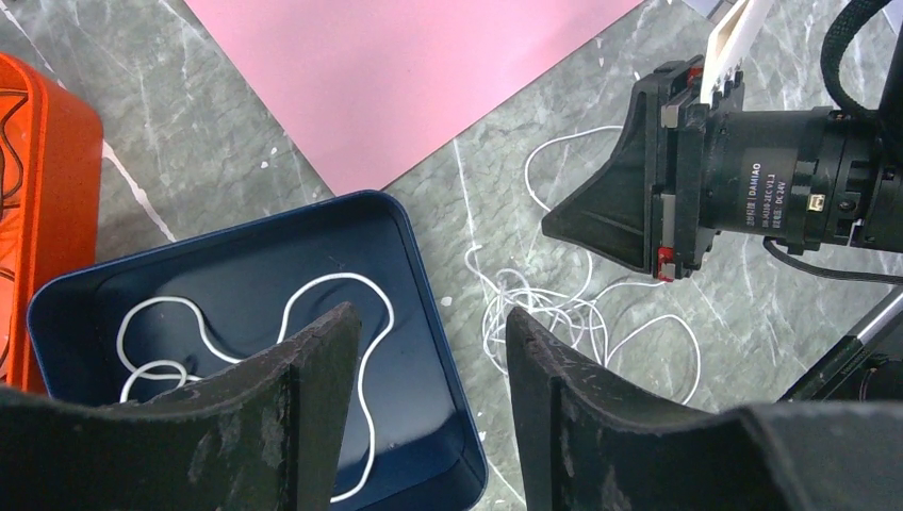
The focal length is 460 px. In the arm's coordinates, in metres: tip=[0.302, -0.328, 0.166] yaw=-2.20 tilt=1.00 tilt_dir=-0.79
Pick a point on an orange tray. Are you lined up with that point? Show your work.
Orange tray: pixel (51, 128)
Where the gripper would land if lowered vertically: (386, 306)
Error right in the picture: about -0.169 m
Error up in the picture: about 0.086 m
Picture right, in the arm's axes = (cos(yaw), sin(yaw)) = (cos(-2.20), sin(-2.20)) = (-0.589, -0.808)
Picture up, in the arm's axes = (-sin(yaw), cos(yaw)) = (0.808, -0.589)
Move = error right * picture right + error up * picture up = -0.169 * (-0.589, -0.808) + 0.086 * (0.808, -0.589) = (0.169, 0.086) m
Target = tip + move = (0.302, -0.328) + (0.169, 0.086) = (0.471, -0.242) m
Distance to move = sqrt(0.169^2 + 0.086^2) = 0.190 m
Lined up (within 0.02 m)? 0.190 >= 0.02, so no
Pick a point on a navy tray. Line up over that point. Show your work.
Navy tray: pixel (236, 268)
Where the gripper would land if lowered vertically: (386, 306)
Error right in the picture: about -0.092 m
Error up in the picture: about 0.022 m
Picture right, in the arm's axes = (cos(yaw), sin(yaw)) = (cos(-2.20), sin(-2.20)) = (-0.589, -0.808)
Picture up, in the arm's axes = (-sin(yaw), cos(yaw)) = (0.808, -0.589)
Move = error right * picture right + error up * picture up = -0.092 * (-0.589, -0.808) + 0.022 * (0.808, -0.589) = (0.072, 0.061) m
Target = tip + move = (0.302, -0.328) + (0.072, 0.061) = (0.374, -0.267) m
Distance to move = sqrt(0.072^2 + 0.061^2) = 0.094 m
Lined up to begin with (within 0.02 m)? 0.094 >= 0.02, so no
